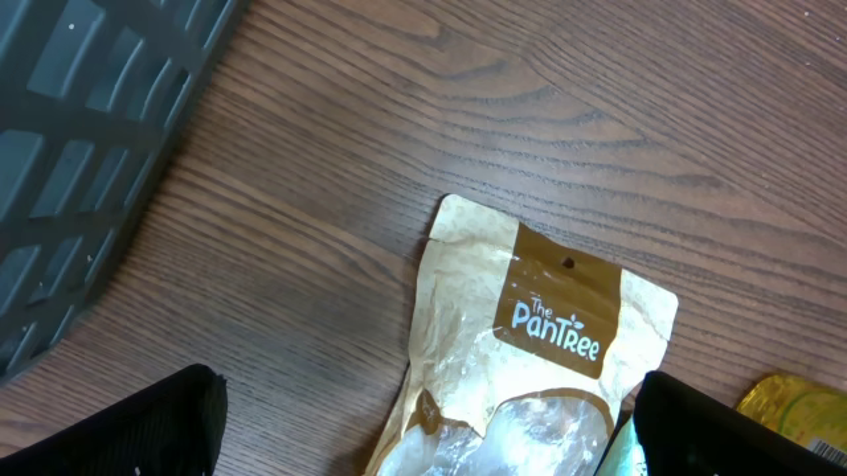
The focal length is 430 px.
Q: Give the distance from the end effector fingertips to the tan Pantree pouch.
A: 5.3 in
